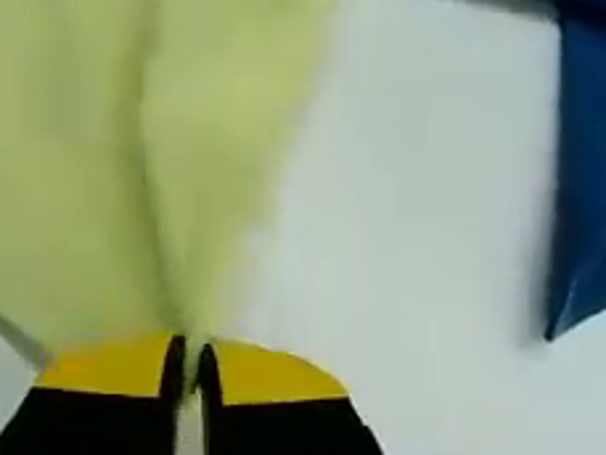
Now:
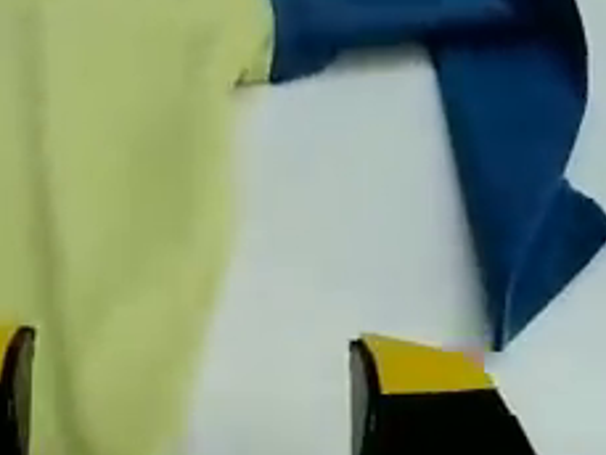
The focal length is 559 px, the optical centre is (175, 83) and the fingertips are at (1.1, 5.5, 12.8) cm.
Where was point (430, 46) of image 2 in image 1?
[560, 8]
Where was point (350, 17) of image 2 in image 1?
out of view
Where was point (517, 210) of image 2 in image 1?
[603, 203]
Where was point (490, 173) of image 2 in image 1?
[587, 155]
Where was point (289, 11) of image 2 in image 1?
out of view
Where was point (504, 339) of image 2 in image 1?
[557, 329]
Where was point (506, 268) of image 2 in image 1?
[577, 258]
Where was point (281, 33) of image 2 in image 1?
out of view
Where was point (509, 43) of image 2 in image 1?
out of view
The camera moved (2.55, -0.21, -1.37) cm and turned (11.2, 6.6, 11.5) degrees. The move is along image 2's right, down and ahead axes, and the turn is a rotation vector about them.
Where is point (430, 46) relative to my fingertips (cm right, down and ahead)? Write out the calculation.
Same point in image 1: (560, 8)
Lens distortion: too large to triangulate
Depth: about 25.8 cm
Right of the camera: about 12.7 cm
Down from the camera: about -1.9 cm
Offset = (right, down, depth) - fingertips = (12.7, -1.9, 25.8) - (1.1, 5.5, 12.8) = (11.6, -7.4, 13.0) cm
Would closing now pinch that exact spot? no
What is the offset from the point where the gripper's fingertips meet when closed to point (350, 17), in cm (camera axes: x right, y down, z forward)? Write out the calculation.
Same point in image 1: out of view, so can't triangulate
Depth: about 27.1 cm
Right of the camera: about 8.8 cm
Down from the camera: about -3.3 cm
Offset = (right, down, depth) - fingertips = (8.8, -3.3, 27.1) - (1.1, 5.5, 12.8) = (7.7, -8.8, 14.3) cm
Would closing now pinch that exact spot? no
